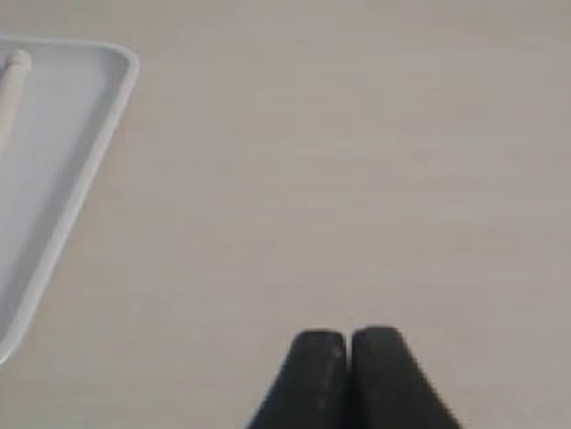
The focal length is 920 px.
[INFO] viewer distance to the point at (334, 160): 46 centimetres.
[INFO] camera depth of the point at (427, 122): 49 centimetres.
[INFO] relative depth the point at (141, 23) wrt the point at (72, 319): 20 centimetres.
